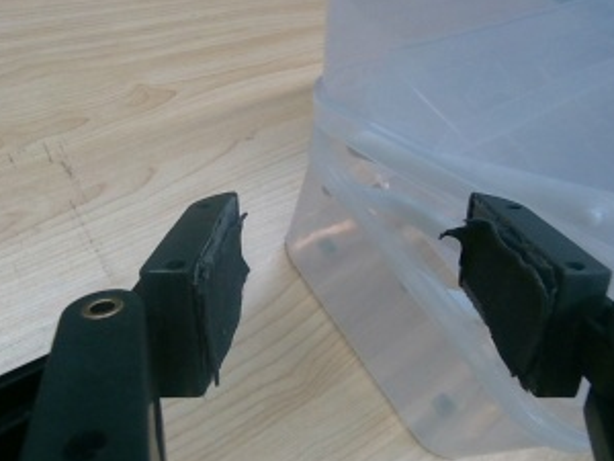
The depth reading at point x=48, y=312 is 9.5 in.
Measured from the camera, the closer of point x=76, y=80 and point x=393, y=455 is point x=393, y=455.
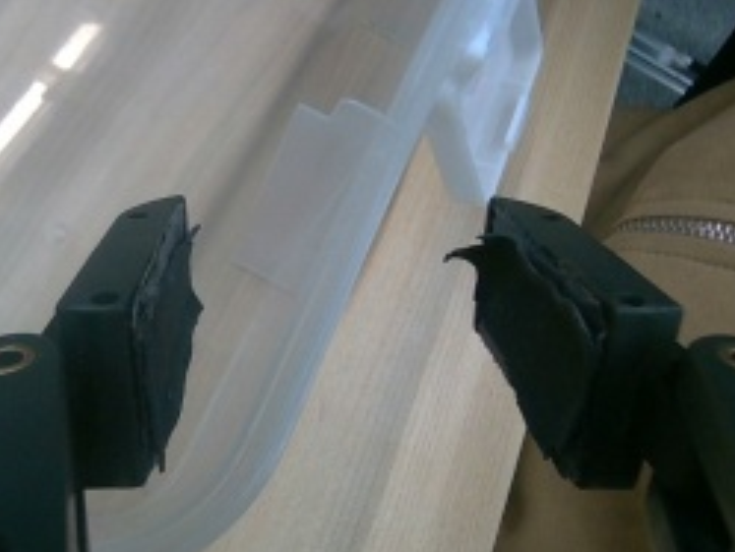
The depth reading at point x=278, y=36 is 9.8 in.
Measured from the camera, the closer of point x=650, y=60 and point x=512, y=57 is point x=512, y=57.
